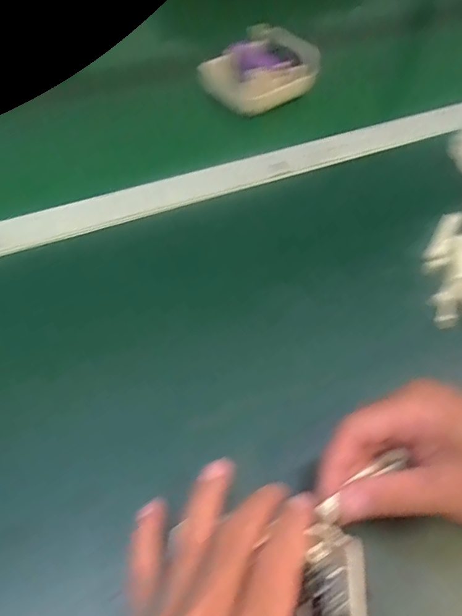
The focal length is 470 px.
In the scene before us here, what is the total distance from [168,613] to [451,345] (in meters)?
0.35

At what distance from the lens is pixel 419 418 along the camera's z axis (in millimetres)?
236

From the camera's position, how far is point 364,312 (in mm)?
467

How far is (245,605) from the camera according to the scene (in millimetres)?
195

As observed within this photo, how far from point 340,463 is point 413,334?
0.25 meters

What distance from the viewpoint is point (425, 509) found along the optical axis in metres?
0.23

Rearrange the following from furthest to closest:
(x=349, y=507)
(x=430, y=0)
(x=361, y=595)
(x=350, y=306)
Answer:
(x=430, y=0) → (x=350, y=306) → (x=349, y=507) → (x=361, y=595)

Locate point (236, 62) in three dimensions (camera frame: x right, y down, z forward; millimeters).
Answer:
(7, -273, 517)

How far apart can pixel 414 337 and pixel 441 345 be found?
0.03 meters

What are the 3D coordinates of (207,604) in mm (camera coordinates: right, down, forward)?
(-10, 125, 197)

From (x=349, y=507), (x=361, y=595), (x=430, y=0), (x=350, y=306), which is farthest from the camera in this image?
(x=430, y=0)

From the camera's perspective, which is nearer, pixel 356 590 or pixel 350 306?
pixel 356 590

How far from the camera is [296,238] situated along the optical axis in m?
0.47

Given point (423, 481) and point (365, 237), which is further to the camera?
point (365, 237)

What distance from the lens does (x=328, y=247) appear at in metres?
0.47

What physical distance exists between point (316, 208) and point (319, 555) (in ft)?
1.06

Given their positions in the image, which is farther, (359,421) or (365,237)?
(365,237)

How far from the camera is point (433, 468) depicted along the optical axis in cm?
23.3

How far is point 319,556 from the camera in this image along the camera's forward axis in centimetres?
23.9

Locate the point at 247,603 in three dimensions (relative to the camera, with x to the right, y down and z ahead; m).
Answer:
(0.007, 0.124, 0.196)

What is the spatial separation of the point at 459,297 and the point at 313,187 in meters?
0.18

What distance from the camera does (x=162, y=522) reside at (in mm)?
253

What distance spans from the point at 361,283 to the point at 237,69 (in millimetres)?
275
